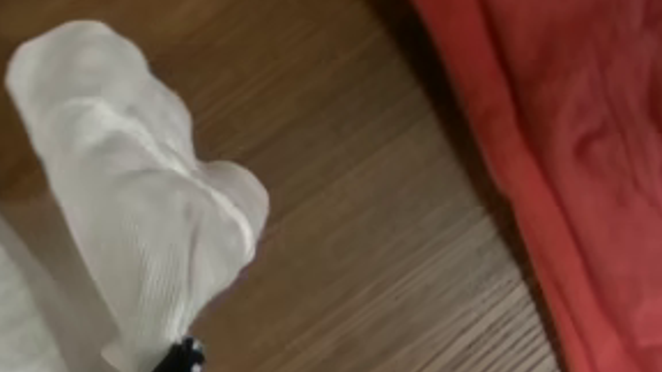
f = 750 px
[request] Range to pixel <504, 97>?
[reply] It's about 12.6 inches away.
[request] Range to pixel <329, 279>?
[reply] It's about 12.4 inches away.
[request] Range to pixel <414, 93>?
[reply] It's about 12.8 inches away.
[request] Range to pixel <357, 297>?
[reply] It's about 12.5 inches away.
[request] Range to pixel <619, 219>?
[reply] It's about 13.1 inches away.
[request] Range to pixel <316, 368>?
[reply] It's about 12.3 inches away.
